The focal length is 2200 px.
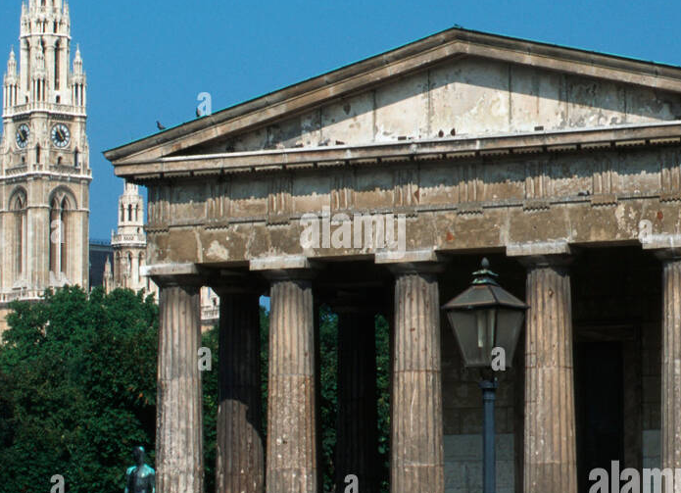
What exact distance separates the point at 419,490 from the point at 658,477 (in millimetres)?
6818

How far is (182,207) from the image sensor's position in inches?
2216

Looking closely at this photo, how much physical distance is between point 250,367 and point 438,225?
26.3 ft

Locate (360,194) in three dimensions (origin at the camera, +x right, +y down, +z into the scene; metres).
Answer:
(0.48, -1.27, 53.87)

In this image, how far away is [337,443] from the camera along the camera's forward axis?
206 feet

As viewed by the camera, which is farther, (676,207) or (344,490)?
(344,490)

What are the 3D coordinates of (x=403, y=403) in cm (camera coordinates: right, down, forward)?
(151, 377, 5294)

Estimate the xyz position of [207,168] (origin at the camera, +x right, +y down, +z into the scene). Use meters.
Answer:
(-3.35, -1.97, 55.52)

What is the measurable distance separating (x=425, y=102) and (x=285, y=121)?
3829 millimetres

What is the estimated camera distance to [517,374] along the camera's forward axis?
191 ft

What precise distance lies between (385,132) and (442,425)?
25.3ft

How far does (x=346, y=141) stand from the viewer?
54.3 m

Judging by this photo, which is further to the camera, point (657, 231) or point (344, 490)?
point (344, 490)

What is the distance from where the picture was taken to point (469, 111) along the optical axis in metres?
53.0

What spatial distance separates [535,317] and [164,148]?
11.0 m

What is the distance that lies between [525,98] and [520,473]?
10.7m

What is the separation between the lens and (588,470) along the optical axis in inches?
2295

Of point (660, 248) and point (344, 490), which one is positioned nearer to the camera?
point (660, 248)

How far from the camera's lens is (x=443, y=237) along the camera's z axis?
52714 mm

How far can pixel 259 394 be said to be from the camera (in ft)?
193

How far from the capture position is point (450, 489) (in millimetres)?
58522
